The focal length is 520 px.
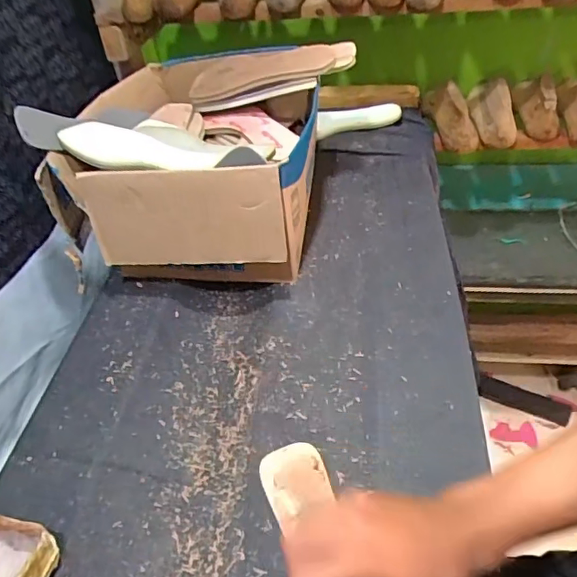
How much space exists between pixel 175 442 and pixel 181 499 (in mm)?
66

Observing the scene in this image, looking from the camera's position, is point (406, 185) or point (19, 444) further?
point (406, 185)

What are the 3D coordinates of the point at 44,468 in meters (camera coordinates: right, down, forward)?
(-0.241, 0.178, 0.512)

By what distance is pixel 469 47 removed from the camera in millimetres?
1246

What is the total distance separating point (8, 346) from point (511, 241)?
97.9 centimetres

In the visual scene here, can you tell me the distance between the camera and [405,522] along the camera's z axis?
36.0 centimetres

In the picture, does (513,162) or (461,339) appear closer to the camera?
(461,339)

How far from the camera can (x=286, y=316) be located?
25.18 inches

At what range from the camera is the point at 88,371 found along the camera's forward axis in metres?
0.60

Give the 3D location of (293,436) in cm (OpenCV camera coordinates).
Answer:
(0.5, 14.7, 51.7)

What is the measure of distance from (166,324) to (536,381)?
130.2cm

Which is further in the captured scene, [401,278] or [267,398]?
[401,278]

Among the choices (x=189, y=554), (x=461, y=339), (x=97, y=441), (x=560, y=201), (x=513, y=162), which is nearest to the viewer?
(x=189, y=554)

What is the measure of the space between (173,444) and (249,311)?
20.8cm

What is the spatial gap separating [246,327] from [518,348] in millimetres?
931

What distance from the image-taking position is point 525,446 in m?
1.46

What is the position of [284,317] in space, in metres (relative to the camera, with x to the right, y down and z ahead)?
(-0.005, 0.036, 0.638)

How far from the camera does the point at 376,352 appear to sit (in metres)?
0.58

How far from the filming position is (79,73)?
3.274 ft

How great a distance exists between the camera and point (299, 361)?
0.59 metres

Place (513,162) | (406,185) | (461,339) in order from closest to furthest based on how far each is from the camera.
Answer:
(461,339) → (406,185) → (513,162)

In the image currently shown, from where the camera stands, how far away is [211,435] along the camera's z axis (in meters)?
0.56

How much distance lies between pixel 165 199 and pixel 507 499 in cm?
44.6
